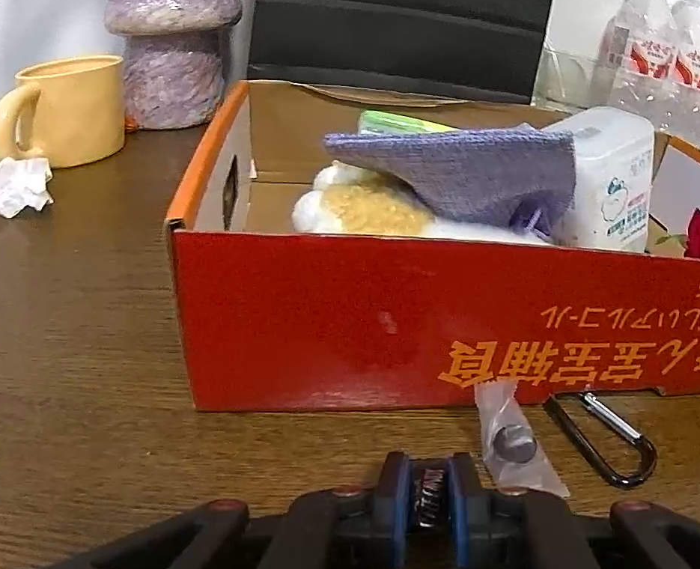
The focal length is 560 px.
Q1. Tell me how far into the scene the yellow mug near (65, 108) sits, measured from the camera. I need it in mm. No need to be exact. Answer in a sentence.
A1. The distance between the lens and the yellow mug near (65, 108) is 377 mm.

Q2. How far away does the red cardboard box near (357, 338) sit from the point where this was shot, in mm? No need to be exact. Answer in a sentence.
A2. The red cardboard box near (357, 338) has a depth from the camera of 176 mm.

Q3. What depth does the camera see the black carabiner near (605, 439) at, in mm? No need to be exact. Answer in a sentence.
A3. The black carabiner near (605, 439) is at a depth of 190 mm.

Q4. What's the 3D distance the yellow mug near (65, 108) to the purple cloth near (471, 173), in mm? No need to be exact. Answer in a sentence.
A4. The distance of the yellow mug near (65, 108) from the purple cloth near (471, 173) is about 333 mm.

